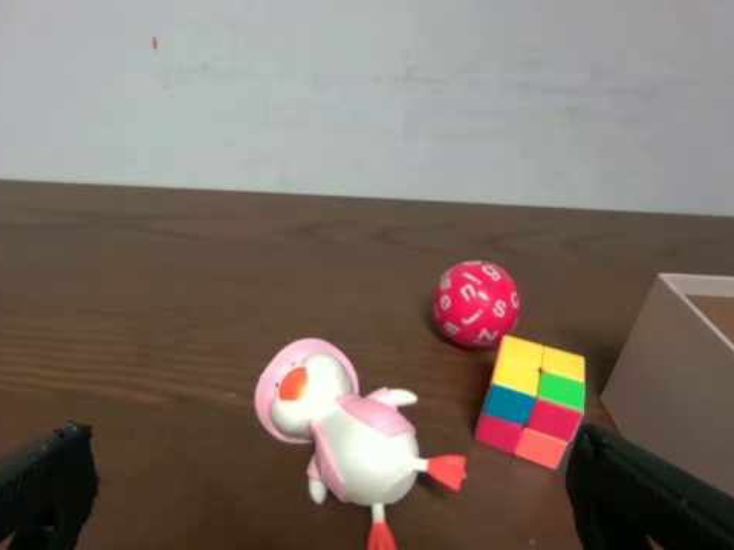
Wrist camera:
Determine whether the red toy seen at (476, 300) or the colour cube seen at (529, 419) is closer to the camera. The colour cube
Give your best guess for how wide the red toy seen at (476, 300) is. Approx. 5.8 cm
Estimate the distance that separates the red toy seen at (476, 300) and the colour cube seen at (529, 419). Approx. 9.3 cm
